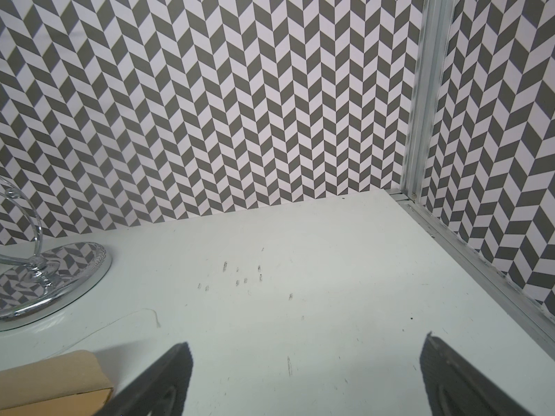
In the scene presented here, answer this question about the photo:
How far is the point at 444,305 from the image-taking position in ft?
0.833

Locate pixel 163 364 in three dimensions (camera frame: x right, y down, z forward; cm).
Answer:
(-3.9, 5.0, 7.9)

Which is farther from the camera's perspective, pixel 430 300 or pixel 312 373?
pixel 430 300

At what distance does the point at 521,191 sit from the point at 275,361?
36.1 centimetres

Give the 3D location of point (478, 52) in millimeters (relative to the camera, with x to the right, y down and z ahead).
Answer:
(288, -209, 329)

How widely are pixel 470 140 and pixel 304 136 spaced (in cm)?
26.6

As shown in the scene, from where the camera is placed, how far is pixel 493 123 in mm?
316

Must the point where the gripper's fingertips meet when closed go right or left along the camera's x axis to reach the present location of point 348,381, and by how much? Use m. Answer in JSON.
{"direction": "right", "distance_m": 0.054}

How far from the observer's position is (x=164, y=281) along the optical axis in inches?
13.17

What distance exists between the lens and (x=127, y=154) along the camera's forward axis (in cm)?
45.1

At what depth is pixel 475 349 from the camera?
20.9 centimetres

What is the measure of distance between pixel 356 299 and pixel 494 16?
1.278 ft

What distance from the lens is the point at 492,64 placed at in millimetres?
312

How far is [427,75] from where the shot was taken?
0.405 meters

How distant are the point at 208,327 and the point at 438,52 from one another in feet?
1.720

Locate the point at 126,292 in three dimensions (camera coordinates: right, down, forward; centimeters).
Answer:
(-20.7, 10.9, 32.6)

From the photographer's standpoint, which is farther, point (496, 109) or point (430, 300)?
point (496, 109)

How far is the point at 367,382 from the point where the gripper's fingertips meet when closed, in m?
0.155

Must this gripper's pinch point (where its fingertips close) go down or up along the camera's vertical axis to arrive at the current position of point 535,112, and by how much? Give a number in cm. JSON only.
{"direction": "up", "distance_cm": 16.0}

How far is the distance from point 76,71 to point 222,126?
0.237 meters

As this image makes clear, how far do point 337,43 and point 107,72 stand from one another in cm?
37.8

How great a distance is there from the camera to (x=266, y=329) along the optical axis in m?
0.253

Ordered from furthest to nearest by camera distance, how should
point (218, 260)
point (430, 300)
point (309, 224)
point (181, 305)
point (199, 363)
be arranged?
1. point (309, 224)
2. point (218, 260)
3. point (181, 305)
4. point (430, 300)
5. point (199, 363)

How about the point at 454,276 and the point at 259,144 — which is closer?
the point at 454,276

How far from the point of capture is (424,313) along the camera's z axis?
0.248 meters

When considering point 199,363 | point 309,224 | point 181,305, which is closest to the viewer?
point 199,363

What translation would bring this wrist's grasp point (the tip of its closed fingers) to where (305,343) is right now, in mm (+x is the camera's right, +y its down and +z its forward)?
(20, 76, 143)
